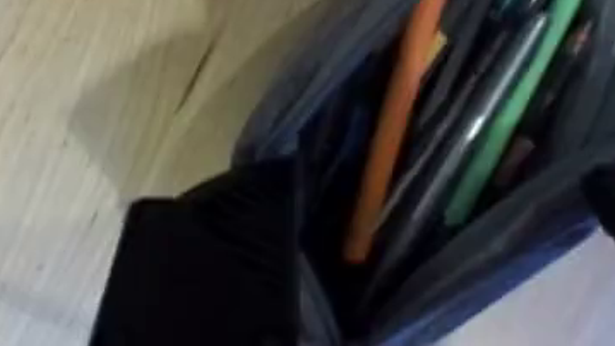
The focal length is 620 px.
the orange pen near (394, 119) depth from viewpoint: 9.2 inches
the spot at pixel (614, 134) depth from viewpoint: 8.5 inches
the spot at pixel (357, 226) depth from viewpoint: 9.5 inches
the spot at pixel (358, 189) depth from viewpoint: 9.6 inches
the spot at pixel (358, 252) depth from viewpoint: 9.5 inches
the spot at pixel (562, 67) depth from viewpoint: 9.7 inches
